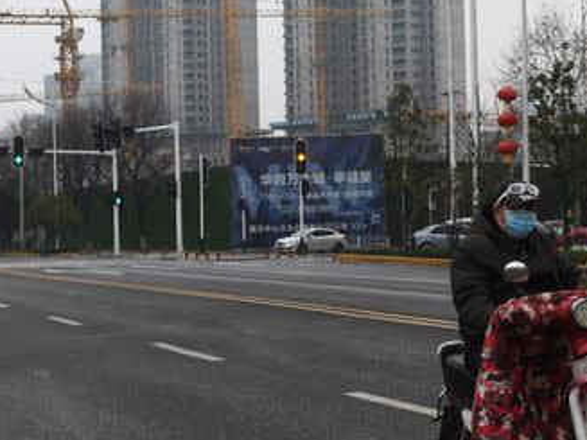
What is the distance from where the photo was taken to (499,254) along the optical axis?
6.38 metres

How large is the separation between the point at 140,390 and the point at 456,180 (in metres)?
31.4

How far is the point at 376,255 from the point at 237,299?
2039 cm

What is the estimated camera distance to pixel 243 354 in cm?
1548

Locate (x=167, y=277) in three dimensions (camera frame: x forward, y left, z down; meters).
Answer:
(36.27, 3.18, 1.45)

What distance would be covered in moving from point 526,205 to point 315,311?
1541 cm

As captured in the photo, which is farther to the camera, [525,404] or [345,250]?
[345,250]

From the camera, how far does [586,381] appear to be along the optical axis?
557cm

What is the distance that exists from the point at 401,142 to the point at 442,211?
4.07 meters

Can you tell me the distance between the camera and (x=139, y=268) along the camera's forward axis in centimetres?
4504

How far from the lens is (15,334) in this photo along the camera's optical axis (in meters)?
19.3

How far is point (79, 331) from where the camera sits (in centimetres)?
1946

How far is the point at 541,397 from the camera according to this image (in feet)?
19.5

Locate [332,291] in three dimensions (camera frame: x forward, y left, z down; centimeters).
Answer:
(2714, -77, 139)

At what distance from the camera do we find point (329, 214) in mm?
62105

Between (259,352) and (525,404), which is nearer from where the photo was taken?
(525,404)

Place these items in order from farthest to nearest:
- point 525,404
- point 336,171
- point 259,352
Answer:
point 336,171, point 259,352, point 525,404

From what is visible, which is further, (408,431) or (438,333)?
(438,333)

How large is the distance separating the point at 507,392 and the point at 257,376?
24.8 feet

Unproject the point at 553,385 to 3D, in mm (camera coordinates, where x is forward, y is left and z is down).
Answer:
(5894, -1106, 705)

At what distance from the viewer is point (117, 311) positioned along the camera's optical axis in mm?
23332

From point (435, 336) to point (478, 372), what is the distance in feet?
33.7

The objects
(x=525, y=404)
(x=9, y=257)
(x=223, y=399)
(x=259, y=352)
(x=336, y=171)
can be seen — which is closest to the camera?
(x=525, y=404)
